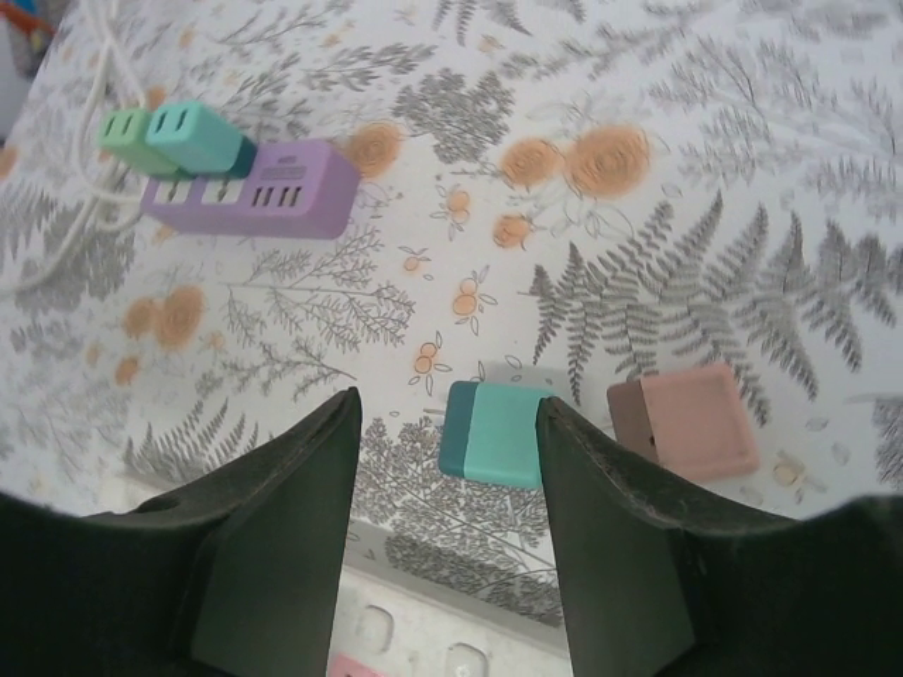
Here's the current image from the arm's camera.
In the pointing direction, the distance still to close between the jaws and the teal plug at (x=487, y=444) is 3.1 cm.
Measured against the claw, the teal plug at (x=487, y=444) lies right.
